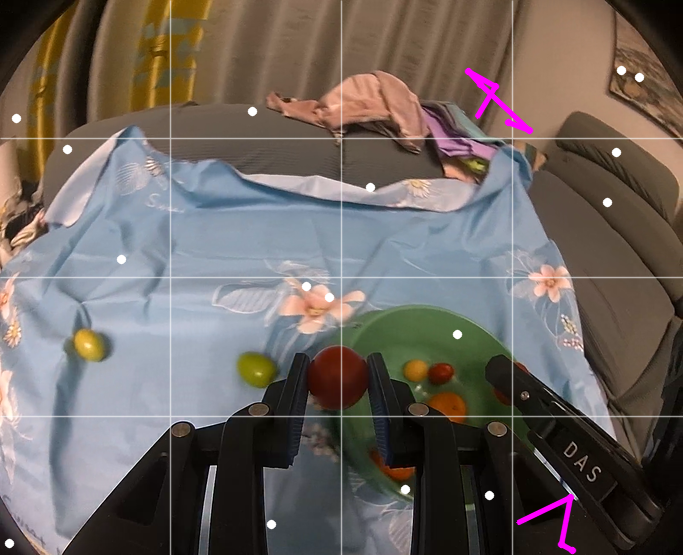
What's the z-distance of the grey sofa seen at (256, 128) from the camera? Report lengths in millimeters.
458
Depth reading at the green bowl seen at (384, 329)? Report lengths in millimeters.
258
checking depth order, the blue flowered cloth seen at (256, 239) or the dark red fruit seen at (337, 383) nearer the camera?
dark red fruit
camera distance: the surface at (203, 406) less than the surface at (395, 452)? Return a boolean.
False
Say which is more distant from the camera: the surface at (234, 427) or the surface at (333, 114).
surface at (333, 114)
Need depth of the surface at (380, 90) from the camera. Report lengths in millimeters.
482
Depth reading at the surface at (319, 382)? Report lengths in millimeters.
110
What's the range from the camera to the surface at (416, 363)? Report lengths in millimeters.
282
